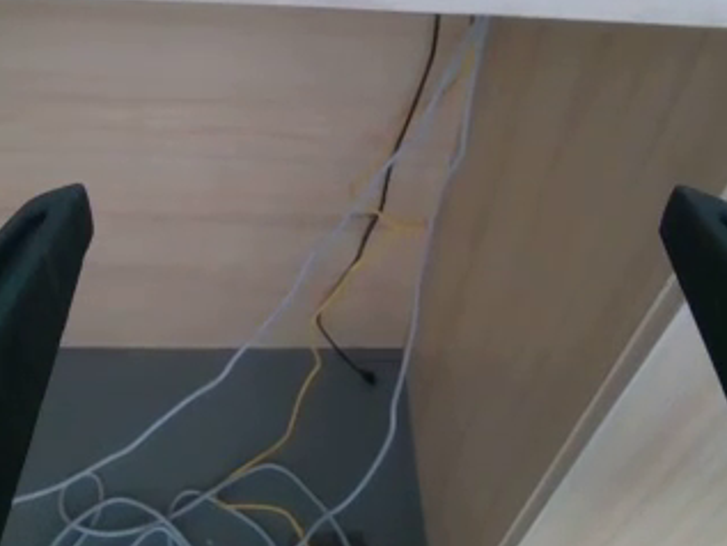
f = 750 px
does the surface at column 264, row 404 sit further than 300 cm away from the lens no
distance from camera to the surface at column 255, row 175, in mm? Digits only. 1055
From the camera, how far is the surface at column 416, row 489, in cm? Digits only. 123.4
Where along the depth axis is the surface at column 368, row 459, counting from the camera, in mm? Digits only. 1252
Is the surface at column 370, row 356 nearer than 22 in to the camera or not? no
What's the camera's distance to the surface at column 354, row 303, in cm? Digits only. 128.4
